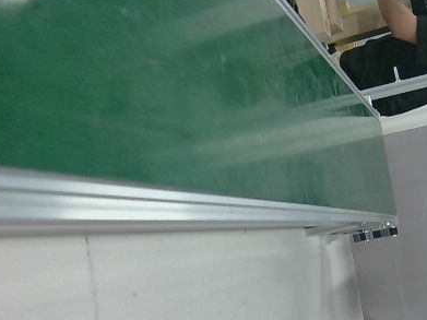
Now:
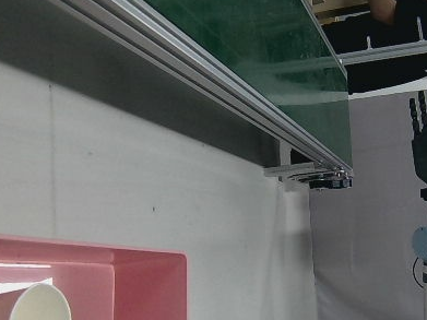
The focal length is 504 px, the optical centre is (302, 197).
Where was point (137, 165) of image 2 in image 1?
[182, 285]
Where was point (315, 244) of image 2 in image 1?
[362, 288]
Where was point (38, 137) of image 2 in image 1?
[80, 300]
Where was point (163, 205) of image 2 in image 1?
[213, 317]
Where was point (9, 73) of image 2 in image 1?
[43, 244]
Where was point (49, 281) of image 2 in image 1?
out of view
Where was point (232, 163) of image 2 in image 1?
[274, 238]
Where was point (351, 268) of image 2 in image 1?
[402, 310]
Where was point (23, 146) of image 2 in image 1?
[66, 319]
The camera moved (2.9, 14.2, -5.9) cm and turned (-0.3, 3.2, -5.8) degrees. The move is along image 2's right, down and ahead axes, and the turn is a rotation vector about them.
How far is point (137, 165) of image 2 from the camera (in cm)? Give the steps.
In image 1: (182, 285)
Lens distortion: small
With the camera's turn undone = (182, 285) rotated by (0.3, -3.2, 5.8) degrees = (144, 269)
Disparity in y = 269 - 165 = 104 px
Pixels from centre = 269 - 197 = 72 px
Depth = (focal length * move down - pixels from centre * move ahead) / disparity = (504 * 14.2 - 72 * (-5.9)) / 104 = (7156.8 - (-424.8)) / 104 = 7581.6 / 104 = 72.9 cm
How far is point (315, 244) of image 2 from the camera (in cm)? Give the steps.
In image 1: (362, 288)
Lens distortion: small
With the camera's turn undone = (362, 288) rotated by (0.3, -3.2, 5.8) degrees = (324, 289)
Disparity in y = 289 - 244 = 45 px
Pixels from centre = 289 - 197 = 92 px
Depth = (focal length * move down - pixels from centre * move ahead) / disparity = (504 * 14.2 - 92 * (-5.9)) / 45 = (7156.8 - (-542.8)) / 45 = 7699.6 / 45 = 171.1 cm
